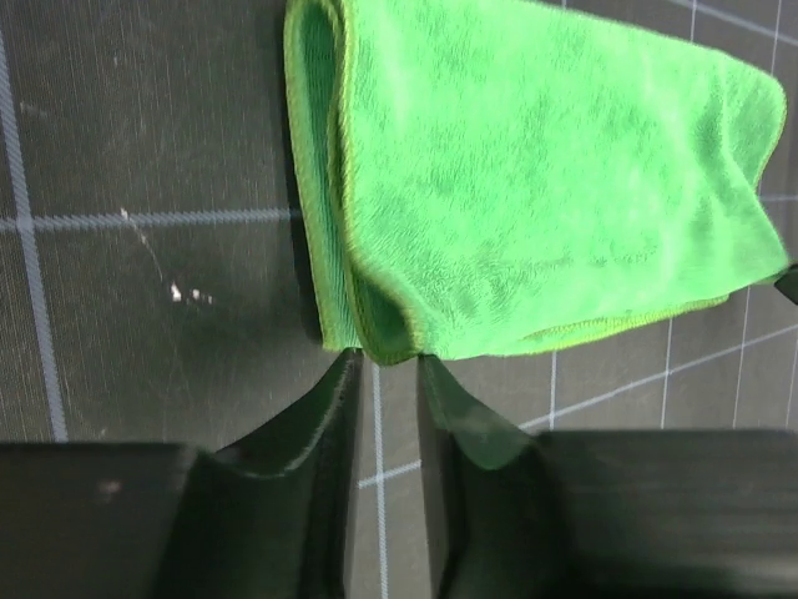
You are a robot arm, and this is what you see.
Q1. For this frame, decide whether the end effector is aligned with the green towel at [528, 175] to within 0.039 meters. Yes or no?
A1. no

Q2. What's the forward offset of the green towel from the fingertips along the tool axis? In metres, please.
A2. approximately 0.086 meters

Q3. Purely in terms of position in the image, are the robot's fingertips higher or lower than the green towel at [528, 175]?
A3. lower

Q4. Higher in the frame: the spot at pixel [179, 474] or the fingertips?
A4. the fingertips

